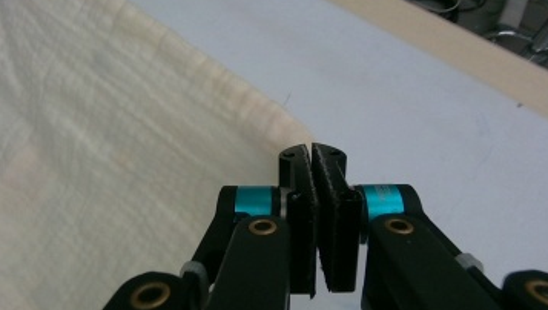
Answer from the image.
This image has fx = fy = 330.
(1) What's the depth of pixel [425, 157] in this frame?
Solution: 222 millimeters
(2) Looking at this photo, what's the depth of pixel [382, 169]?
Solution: 216 millimeters
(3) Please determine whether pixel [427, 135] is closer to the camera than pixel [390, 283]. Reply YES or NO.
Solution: NO
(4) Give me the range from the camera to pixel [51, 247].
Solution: 185 millimeters
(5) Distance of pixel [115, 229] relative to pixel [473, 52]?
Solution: 298 millimeters
